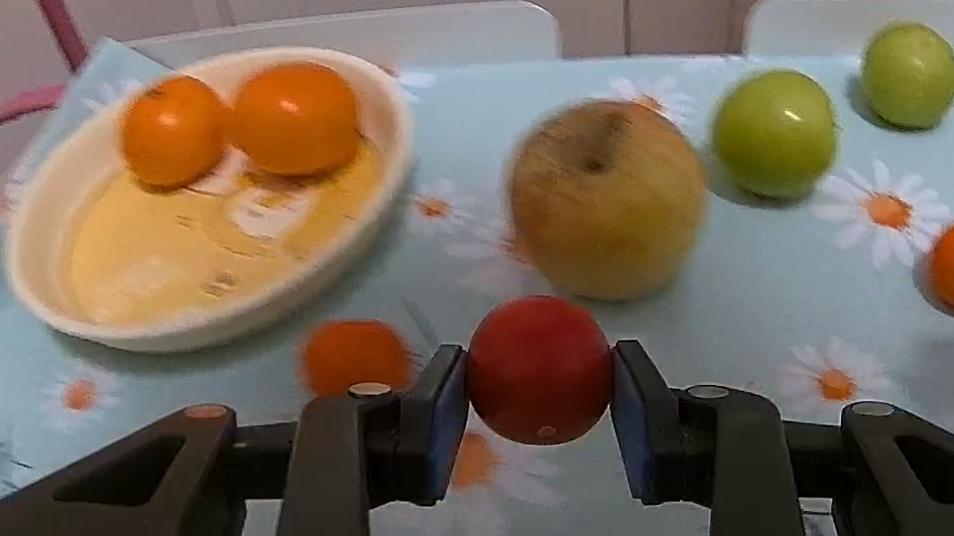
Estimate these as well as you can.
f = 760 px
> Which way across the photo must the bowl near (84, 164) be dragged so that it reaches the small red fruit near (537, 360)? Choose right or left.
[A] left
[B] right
B
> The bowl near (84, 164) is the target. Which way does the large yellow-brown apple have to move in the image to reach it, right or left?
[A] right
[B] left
B
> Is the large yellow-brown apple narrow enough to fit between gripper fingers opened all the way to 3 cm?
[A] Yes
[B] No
B
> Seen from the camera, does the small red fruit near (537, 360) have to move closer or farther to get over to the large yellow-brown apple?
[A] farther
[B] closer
A
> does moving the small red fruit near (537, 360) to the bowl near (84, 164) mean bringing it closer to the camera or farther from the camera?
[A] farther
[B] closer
A
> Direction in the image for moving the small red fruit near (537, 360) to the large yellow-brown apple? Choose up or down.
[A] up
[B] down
A
